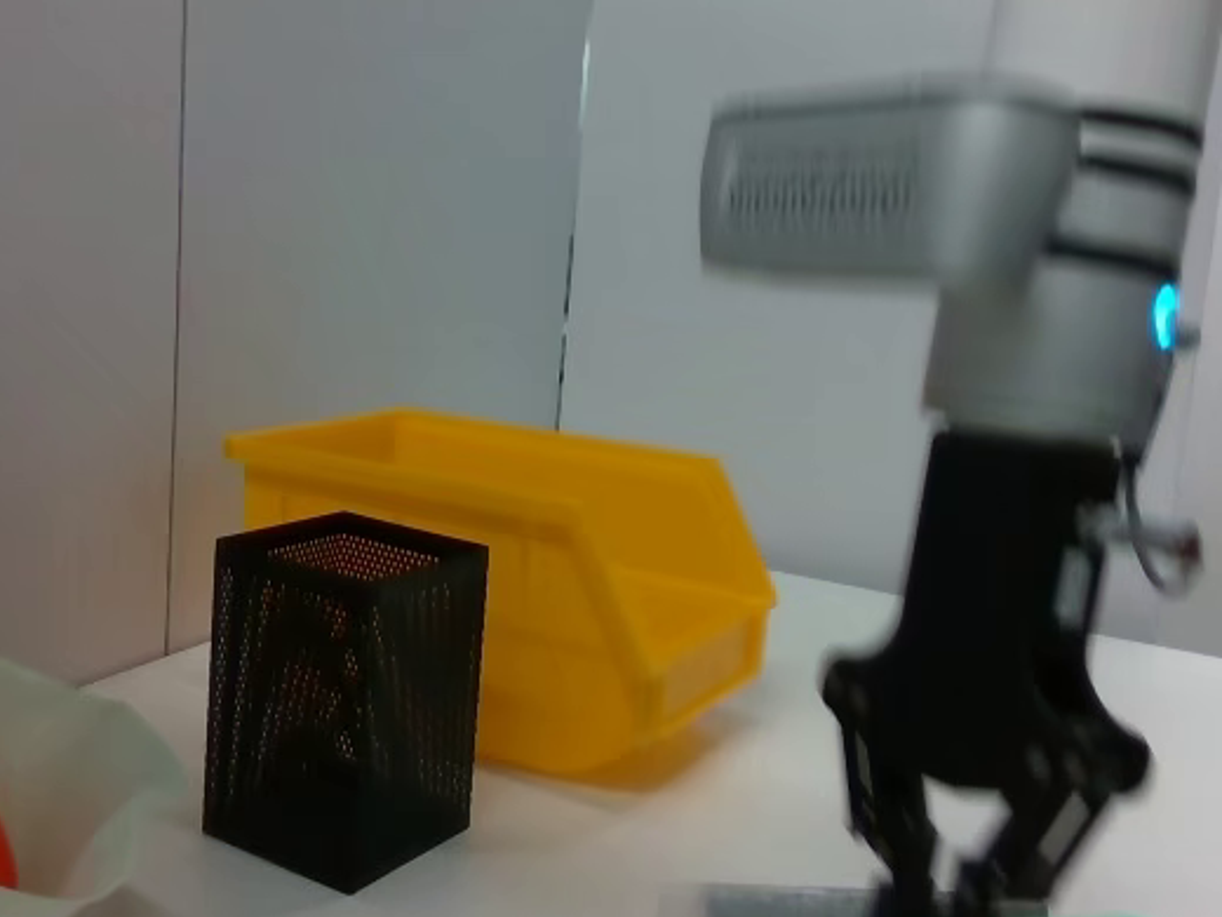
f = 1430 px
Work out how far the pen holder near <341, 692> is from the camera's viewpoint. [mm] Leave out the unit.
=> 477
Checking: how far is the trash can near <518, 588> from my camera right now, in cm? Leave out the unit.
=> 57.6
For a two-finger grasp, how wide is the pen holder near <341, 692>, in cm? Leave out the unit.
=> 9.7
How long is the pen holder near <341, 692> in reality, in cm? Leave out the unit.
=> 13.9
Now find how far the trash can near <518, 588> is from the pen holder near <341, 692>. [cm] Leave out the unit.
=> 12.0
